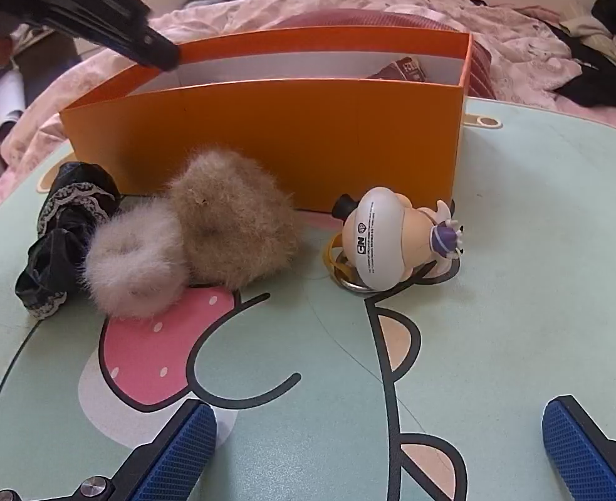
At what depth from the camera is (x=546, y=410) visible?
91 mm

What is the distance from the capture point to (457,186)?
19.3 centimetres

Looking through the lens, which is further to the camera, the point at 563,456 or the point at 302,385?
the point at 302,385

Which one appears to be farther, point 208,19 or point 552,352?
point 208,19

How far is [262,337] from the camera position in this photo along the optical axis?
139 millimetres

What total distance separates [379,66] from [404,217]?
0.525ft

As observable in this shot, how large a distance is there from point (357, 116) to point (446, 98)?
0.035m

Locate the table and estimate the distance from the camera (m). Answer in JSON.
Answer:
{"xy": [537, 304], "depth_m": 0.130}

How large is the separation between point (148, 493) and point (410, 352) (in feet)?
0.307

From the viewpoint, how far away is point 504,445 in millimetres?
94

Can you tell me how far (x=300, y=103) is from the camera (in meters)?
0.147

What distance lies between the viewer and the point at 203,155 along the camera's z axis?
14.7 centimetres

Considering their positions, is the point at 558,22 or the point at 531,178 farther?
the point at 558,22

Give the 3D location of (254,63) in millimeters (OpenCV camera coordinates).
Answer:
(-46, -144, 272)

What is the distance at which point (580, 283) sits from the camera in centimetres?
13.3

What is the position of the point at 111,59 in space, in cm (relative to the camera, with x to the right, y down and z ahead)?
(-33.8, -31.7, 52.7)

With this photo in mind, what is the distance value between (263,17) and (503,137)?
800 millimetres

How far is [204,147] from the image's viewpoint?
18.0 cm
